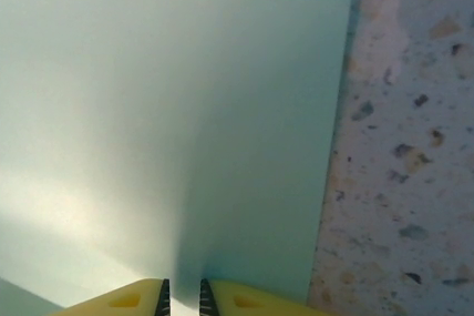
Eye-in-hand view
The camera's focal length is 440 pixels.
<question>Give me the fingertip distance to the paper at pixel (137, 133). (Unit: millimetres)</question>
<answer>38 mm.</answer>
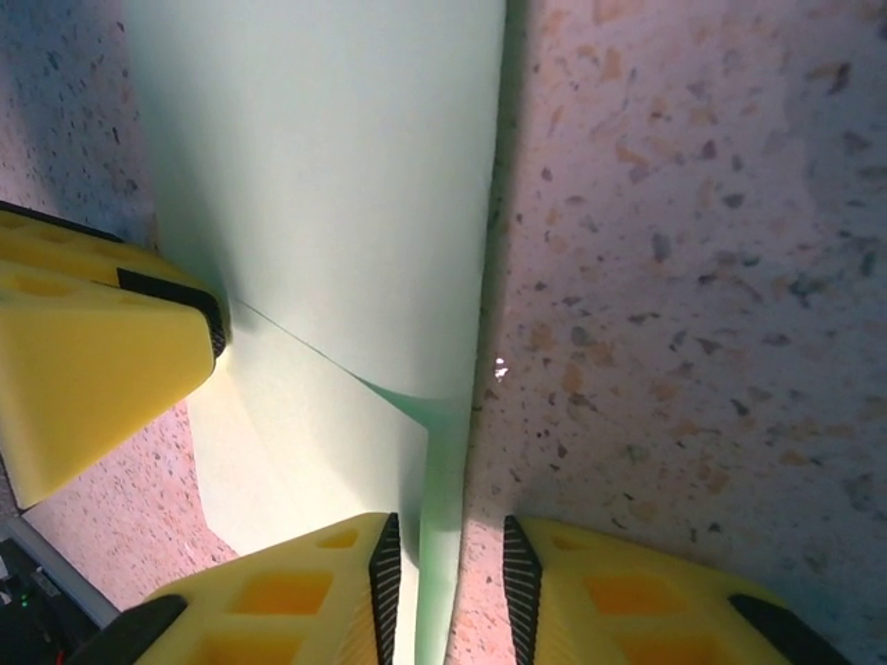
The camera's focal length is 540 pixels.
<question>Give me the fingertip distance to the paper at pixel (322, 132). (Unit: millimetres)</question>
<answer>72 mm.</answer>
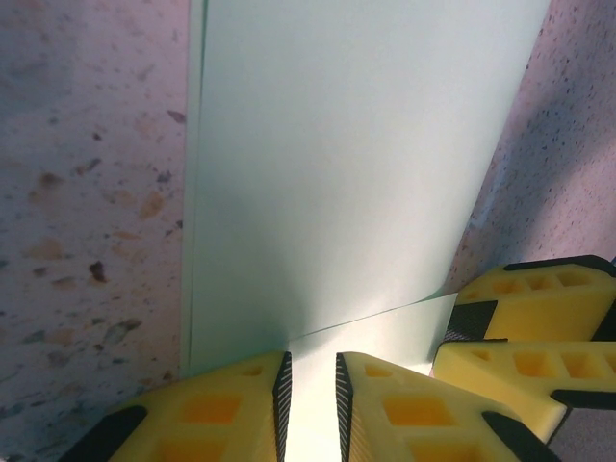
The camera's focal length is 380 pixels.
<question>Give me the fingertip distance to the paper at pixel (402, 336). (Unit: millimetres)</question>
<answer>50 mm.</answer>
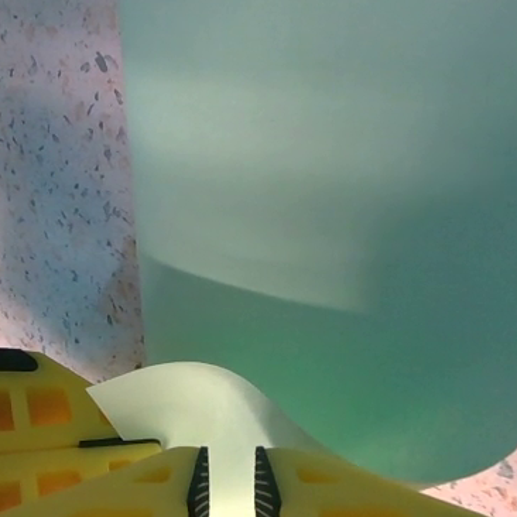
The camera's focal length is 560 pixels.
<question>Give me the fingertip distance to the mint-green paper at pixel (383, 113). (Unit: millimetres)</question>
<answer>67 mm.</answer>
